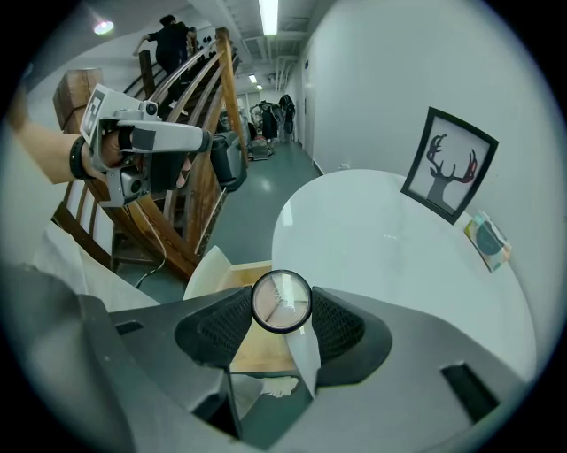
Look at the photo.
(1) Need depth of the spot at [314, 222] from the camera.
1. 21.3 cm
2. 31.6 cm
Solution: 1
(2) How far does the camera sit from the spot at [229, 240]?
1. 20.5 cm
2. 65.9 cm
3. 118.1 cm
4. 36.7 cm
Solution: 3
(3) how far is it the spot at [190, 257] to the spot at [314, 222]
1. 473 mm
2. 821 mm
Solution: 2
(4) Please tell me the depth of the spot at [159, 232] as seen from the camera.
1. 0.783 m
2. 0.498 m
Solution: 2
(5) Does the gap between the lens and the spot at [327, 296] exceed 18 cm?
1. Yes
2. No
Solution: 2
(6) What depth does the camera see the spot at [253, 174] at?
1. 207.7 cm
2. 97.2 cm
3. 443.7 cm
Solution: 1
